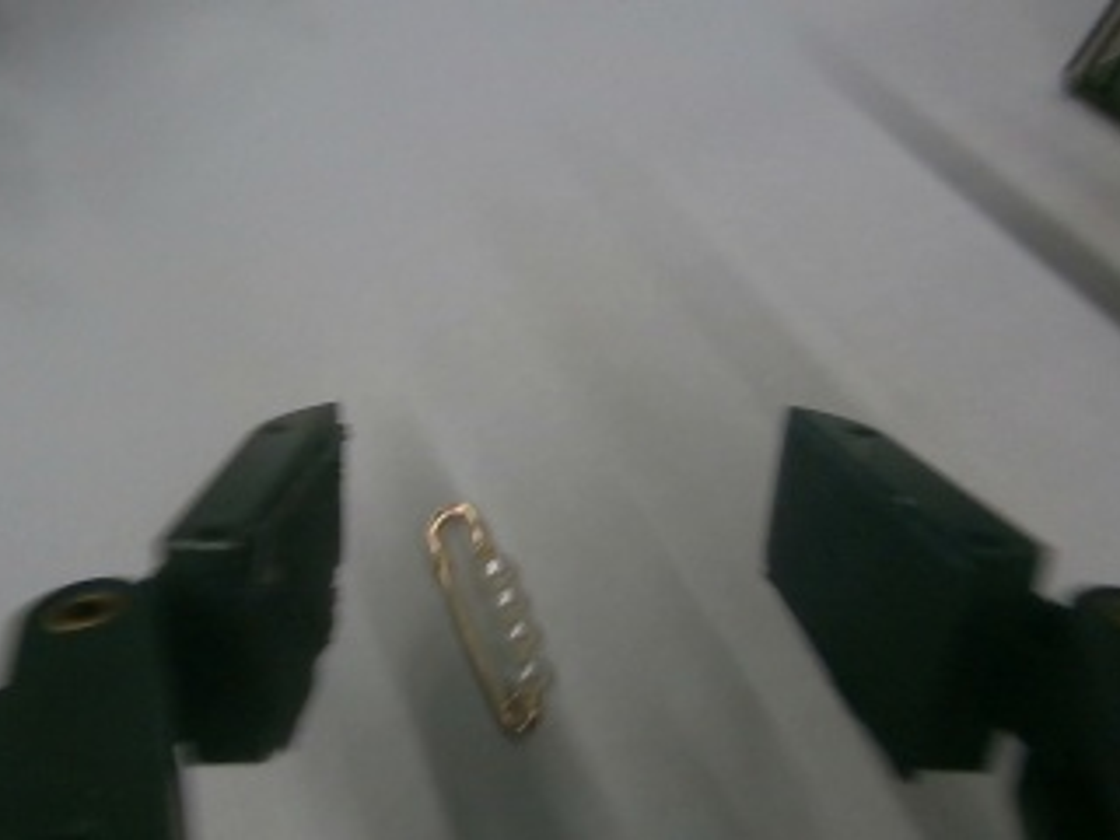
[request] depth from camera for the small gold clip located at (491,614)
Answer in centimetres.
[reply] 12.5 centimetres
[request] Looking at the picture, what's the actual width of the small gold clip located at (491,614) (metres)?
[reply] 0.013 metres
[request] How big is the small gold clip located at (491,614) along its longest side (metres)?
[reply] 0.039 metres
